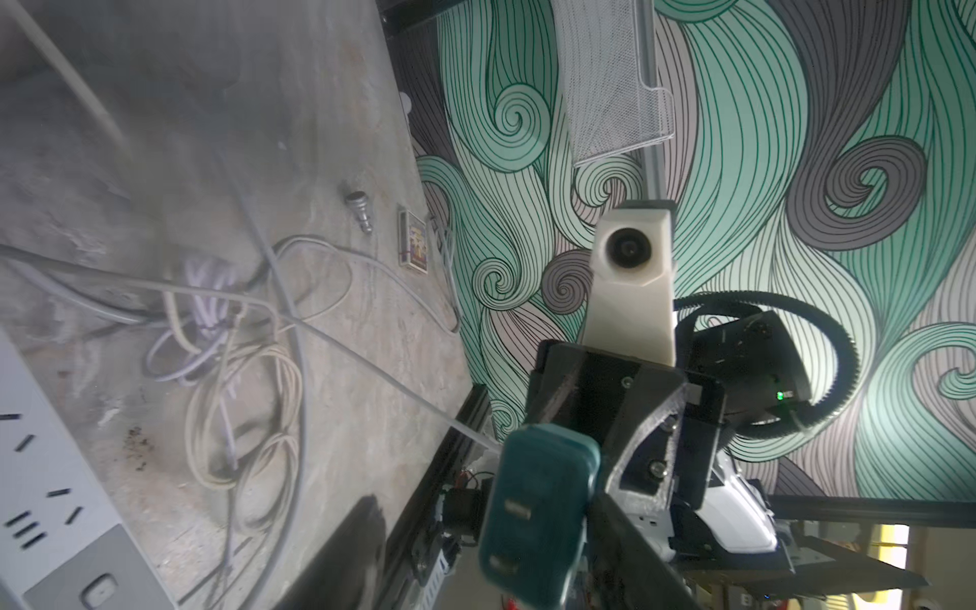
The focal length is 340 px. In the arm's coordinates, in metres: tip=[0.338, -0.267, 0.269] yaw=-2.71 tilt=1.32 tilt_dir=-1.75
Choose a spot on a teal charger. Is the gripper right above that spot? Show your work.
Teal charger: at (530, 547)
Going straight down, the gripper lands at: (82, 496)
Gap right in the image: about 0.007 m
Gap up in the image: about -0.010 m
Image right, in the arm's axes = (cos(yaw), sin(yaw)) = (cos(-2.71), sin(-2.71)) = (-0.908, -0.418)
Image up, in the arm's axes = (-sin(yaw), cos(yaw)) = (0.418, -0.908)
Move = gap right * image right + gap up * image up = 0.007 * (-0.908, -0.418) + (-0.010) * (0.418, -0.908) = (-0.011, 0.006) m
Target = tip + move = (0.338, -0.267) + (-0.011, 0.006) = (0.327, -0.261) m
Length of the move = sqrt((-0.011)^2 + 0.006^2) = 0.013 m
Lined up (within 0.02 m)? 0.013 < 0.02, so yes
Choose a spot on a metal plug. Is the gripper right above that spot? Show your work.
Metal plug: at (357, 200)
Going straight down, the gripper lands at: (82, 496)
Gap right in the image: about 0.149 m
Gap up in the image: about 0.318 m
Image right, in the arm's axes = (cos(yaw), sin(yaw)) = (cos(-2.71), sin(-2.71)) = (-0.908, -0.418)
Image up, in the arm's axes = (-sin(yaw), cos(yaw)) = (0.418, -0.908)
Move = gap right * image right + gap up * image up = 0.149 * (-0.908, -0.418) + 0.318 * (0.418, -0.908) = (-0.002, -0.351) m
Target = tip + move = (0.338, -0.267) + (-0.002, -0.351) = (0.336, -0.618) m
Length of the move = sqrt((-0.002)^2 + (-0.351)^2) = 0.351 m
Lined up (within 0.02 m)? 0.351 >= 0.02, so no
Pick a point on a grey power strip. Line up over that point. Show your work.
Grey power strip: at (76, 551)
Going straight down, the gripper lands at: (82, 496)
Gap right in the image: about 0.007 m
Gap up in the image: about -0.024 m
Image right, in the arm's axes = (cos(yaw), sin(yaw)) = (cos(-2.71), sin(-2.71)) = (-0.908, -0.418)
Image up, in the arm's axes = (-sin(yaw), cos(yaw)) = (0.418, -0.908)
Move = gap right * image right + gap up * image up = 0.007 * (-0.908, -0.418) + (-0.024) * (0.418, -0.908) = (-0.016, 0.019) m
Target = tip + move = (0.338, -0.267) + (-0.016, 0.019) = (0.322, -0.248) m
Length of the move = sqrt((-0.016)^2 + 0.019^2) = 0.025 m
Lined up already (within 0.02 m)? 0.025 >= 0.02, so no
